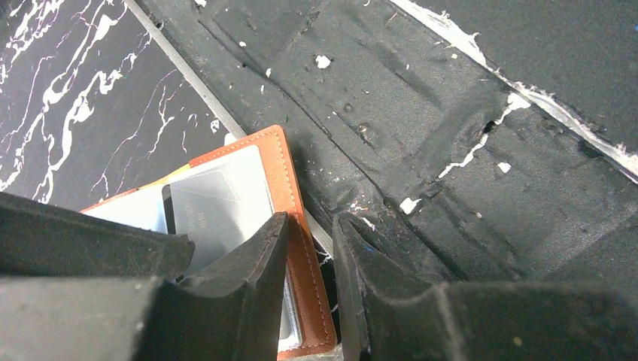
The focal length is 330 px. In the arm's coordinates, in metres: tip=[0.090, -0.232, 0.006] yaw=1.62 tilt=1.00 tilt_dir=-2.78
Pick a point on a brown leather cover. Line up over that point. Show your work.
Brown leather cover: pixel (268, 139)
Where the gripper would land: (307, 222)
Gap right in the picture ≈ -0.018 m
Gap up in the picture ≈ 0.039 m
Picture right, in the arm's axes = (cos(yaw), sin(yaw)) = (cos(1.62), sin(1.62)) = (-0.049, 0.999)
Picture up, in the arm's axes = (-sin(yaw), cos(yaw)) = (-0.999, -0.049)
Move = gap right × picture right + gap up × picture up = -0.018 × (-0.049, 0.999) + 0.039 × (-0.999, -0.049) = (-0.038, -0.020) m
Goal = tip + move = (0.090, -0.232) + (-0.038, -0.020) = (0.052, -0.252) m
Length of the move = √((-0.038)² + (-0.020)²) = 0.043 m
Lined up already (within 0.02 m)? 0.043 ≥ 0.02, so no
